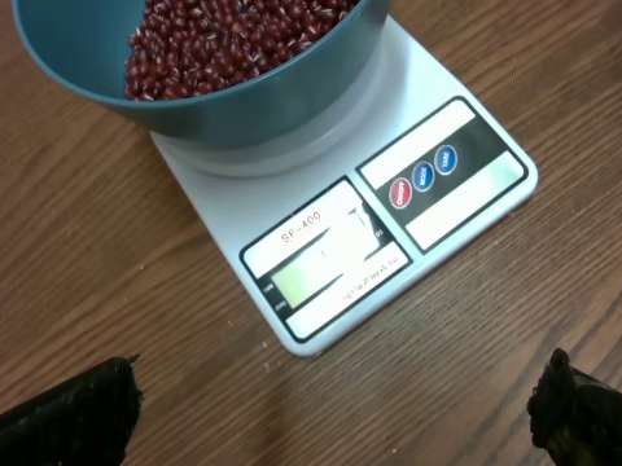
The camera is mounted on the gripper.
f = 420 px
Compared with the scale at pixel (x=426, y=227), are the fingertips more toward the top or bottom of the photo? The fingertips are nearer the bottom of the photo than the scale at pixel (x=426, y=227).
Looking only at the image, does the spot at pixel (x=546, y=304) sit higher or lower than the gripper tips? The spot at pixel (x=546, y=304) is higher in the image.
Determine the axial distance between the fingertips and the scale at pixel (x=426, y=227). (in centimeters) 11.5 cm ahead.
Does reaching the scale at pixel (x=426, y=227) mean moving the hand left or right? Confirmed: right.
